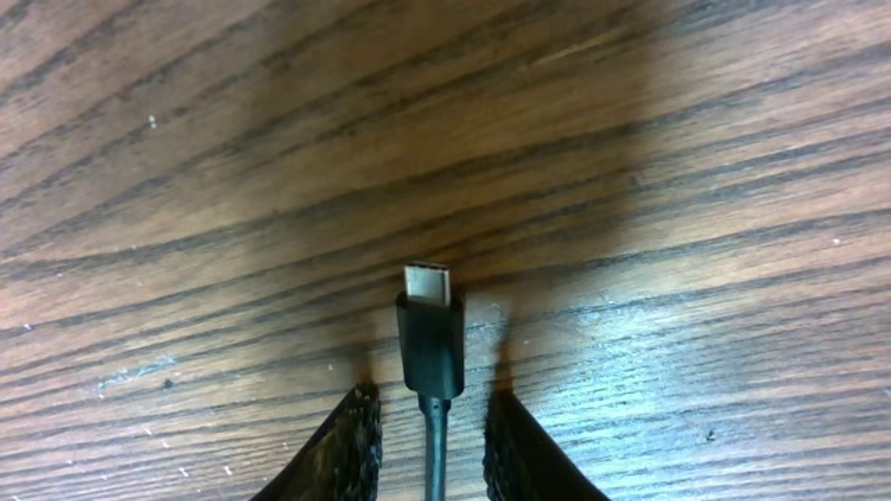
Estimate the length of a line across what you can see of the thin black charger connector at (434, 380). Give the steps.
Actual span ≈ 1.1 cm
Edges: (406, 384), (463, 378)
Span in pixels = √((463 − 406)² + (384 − 378)²) = 57 px
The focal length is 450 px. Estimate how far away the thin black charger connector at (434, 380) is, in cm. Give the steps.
Distance = focal length × actual span ÷ span in pixels = 450 × 1.1 ÷ 57 = 8.7 cm
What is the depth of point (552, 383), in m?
0.092
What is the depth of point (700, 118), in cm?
6.7
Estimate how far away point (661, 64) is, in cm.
6.4
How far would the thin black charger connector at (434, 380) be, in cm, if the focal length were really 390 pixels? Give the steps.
Distance = focal length × actual span ÷ span in pixels = 390 × 1.1 ÷ 57 = 7.5 cm
